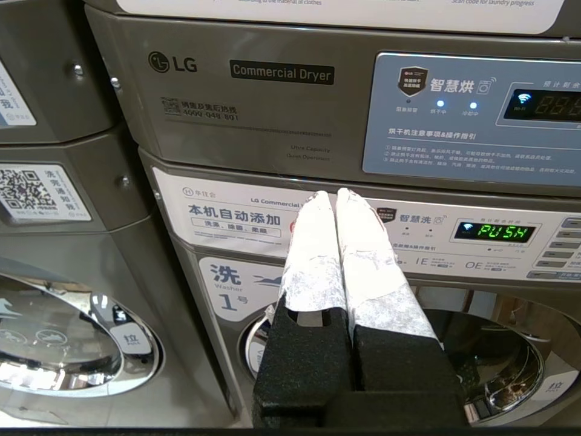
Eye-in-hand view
Q1. Work out how far the surface at (138, 90) is from the camera's viewpoint.
A) 569 mm B) 322 mm
A1. B

Q2. Work out how far the surface at (183, 381) is from the camera's viewpoint.
A) 518 mm B) 847 mm C) 316 mm D) 1387 mm
A2. B

Q3. Work out how far the surface at (72, 143) is from the camera's viewpoint.
A) 405 mm B) 657 mm C) 1068 mm D) 249 mm
A3. A

Q4. Work out how far the surface at (219, 265) is from the camera's viewpoint.
A) 737 mm B) 478 mm
A4. B

Q5. Work out how far the surface at (358, 167) is from the camera's viewpoint.
A) 624 mm B) 1171 mm C) 2198 mm D) 332 mm
A5. D

